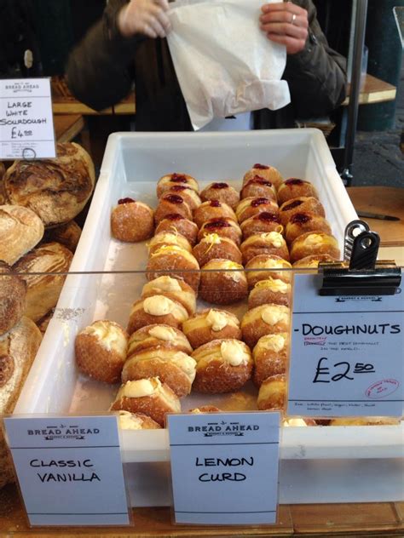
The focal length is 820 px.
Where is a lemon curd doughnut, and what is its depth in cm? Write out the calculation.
Pixel: (162, 368)
Edge pixels: (125, 362), (194, 374)
Apparent size = √((194 − 125)² + (374 − 362)²) = 70 px
Actual size ≈ 11.1 cm
Distance from the camera = focal length × actual size / apparent size = 820 × 11.1 / 70 = 130.0 cm
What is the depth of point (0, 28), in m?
1.99
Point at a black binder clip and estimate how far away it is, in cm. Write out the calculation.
Pixel: (360, 266)
Edge pixels: (320, 294), (379, 243)
Apparent size = √((379 − 320)² + (294 − 243)²) = 78 px
Actual size ≈ 9.0 cm
Distance from the camera = focal length × actual size / apparent size = 820 × 9.0 / 78 = 94.6 cm
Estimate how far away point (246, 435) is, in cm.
99.9
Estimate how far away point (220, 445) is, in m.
1.00
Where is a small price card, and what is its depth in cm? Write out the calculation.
Pixel: (225, 467)
Edge pixels: (220, 413), (230, 524)
Apparent size = √((230 − 220)² + (524 − 413)²) = 111 px
Actual size ≈ 14.0 cm
Distance from the camera = focal length × actual size / apparent size = 820 × 14.0 / 111 = 103.4 cm
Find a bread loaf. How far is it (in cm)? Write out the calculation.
Pixel: (53, 184)
Edge pixels: (6, 197), (94, 172)
Apparent size = √((94 − 6)² + (197 − 172)²) = 91 px
Actual size ≈ 18.5 cm
Distance from the camera = focal length × actual size / apparent size = 820 × 18.5 / 91 = 166.7 cm
